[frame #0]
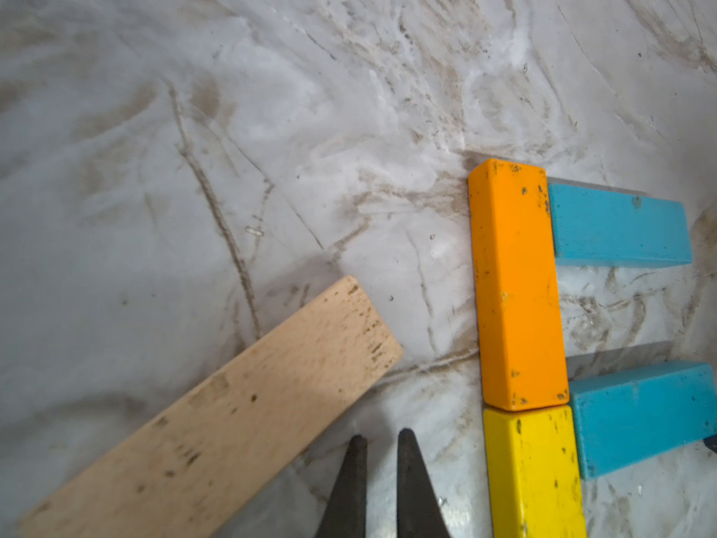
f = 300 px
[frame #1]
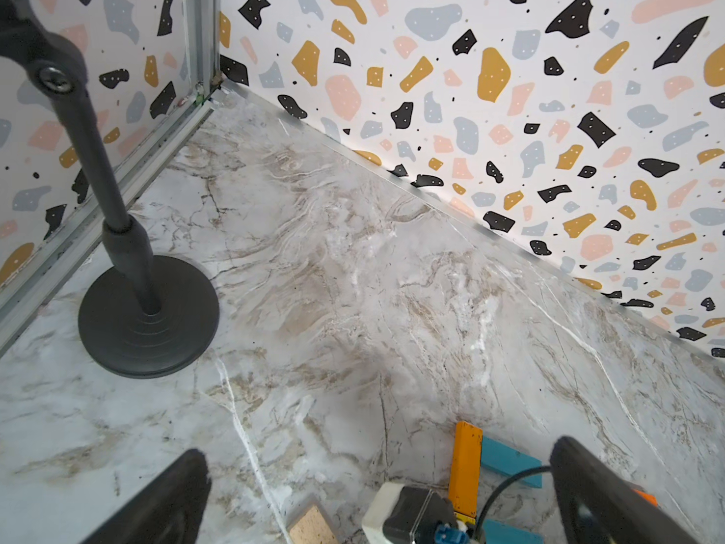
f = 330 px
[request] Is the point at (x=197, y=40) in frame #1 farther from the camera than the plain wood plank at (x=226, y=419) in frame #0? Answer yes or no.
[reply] yes
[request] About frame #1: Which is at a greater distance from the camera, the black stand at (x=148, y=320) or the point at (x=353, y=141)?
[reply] the point at (x=353, y=141)
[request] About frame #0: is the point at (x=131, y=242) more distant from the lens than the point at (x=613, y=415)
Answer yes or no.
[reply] no
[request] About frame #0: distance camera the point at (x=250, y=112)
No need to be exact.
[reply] approximately 11 centimetres
